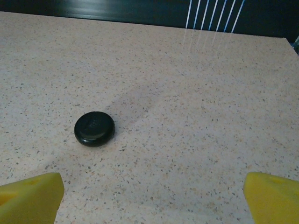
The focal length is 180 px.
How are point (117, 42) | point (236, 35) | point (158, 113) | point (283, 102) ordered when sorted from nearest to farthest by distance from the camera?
1. point (158, 113)
2. point (283, 102)
3. point (117, 42)
4. point (236, 35)

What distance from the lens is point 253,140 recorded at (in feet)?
0.781

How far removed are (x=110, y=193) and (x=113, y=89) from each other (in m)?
0.161

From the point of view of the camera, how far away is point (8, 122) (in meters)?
0.243

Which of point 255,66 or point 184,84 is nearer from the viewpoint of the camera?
point 184,84

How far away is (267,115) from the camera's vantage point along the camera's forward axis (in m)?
0.269

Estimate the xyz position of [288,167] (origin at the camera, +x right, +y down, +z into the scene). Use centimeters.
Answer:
(16.4, 6.4, 21.5)

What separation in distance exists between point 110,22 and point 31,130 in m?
0.328

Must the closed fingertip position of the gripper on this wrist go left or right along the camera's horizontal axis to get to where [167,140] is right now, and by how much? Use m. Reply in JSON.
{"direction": "right", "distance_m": 0.020}

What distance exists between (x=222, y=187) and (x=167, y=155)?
2.73 inches

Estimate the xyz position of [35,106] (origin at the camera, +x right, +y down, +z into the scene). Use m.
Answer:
(-0.166, -0.011, 0.263)

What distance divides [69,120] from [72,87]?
0.069 meters

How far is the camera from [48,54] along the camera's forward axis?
1.150 feet

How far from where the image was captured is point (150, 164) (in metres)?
0.212

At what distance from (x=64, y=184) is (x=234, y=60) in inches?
14.09

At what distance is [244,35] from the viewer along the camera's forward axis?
1.413 feet

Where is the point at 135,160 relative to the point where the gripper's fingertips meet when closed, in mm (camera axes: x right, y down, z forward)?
(-18, 20, 122)

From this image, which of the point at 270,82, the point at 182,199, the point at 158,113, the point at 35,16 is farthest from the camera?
the point at 35,16

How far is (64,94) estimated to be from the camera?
0.922ft

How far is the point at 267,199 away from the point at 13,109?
1.006 feet

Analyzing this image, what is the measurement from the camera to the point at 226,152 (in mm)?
225

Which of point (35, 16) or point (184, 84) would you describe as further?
point (35, 16)

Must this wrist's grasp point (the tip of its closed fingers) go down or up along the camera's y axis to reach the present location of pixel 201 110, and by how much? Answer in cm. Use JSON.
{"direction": "up", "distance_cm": 4.0}

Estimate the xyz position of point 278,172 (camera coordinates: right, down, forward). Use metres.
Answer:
(0.149, 0.068, 0.211)

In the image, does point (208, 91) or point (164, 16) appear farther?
point (164, 16)

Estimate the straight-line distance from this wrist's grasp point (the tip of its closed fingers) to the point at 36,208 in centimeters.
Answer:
5.2

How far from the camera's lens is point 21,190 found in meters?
0.071
